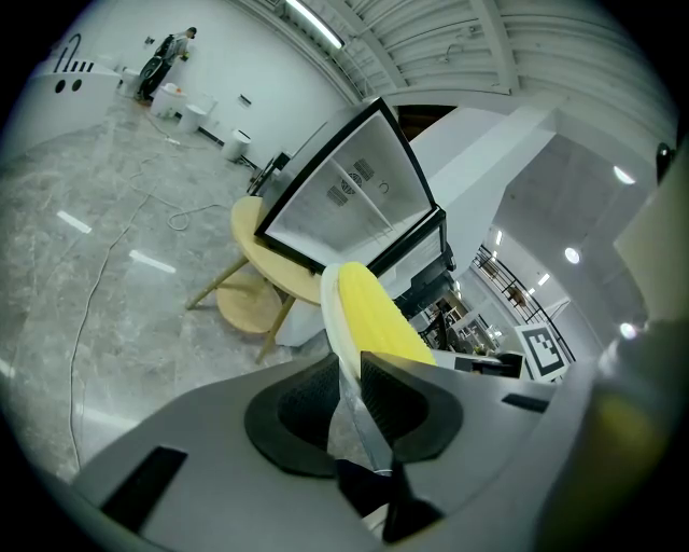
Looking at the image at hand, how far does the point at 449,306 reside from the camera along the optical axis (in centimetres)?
534.0

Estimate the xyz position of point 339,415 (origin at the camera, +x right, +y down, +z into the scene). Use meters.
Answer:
(-0.036, 0.770, 0.737)

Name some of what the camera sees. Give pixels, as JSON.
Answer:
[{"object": "corn", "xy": [377, 316]}, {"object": "plate", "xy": [335, 325]}]

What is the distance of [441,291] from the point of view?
193.1cm

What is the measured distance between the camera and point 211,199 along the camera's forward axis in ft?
4.297

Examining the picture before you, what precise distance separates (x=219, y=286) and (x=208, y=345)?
1.110 feet

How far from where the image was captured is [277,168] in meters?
1.305

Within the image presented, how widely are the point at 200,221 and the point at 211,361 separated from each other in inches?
44.61

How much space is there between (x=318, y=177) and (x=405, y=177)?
0.307m

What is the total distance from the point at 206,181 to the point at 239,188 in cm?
52.8

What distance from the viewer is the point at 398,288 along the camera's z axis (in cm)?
88.3

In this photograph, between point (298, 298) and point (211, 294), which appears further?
point (211, 294)

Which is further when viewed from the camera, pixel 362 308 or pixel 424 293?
pixel 424 293

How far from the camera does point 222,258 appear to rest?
1.066 metres

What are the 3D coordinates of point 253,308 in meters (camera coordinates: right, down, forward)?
(-0.471, 0.166, 0.755)

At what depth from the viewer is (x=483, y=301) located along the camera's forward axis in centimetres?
472.3

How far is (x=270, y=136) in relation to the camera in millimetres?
2221

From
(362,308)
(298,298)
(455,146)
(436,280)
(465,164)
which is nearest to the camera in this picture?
(362,308)
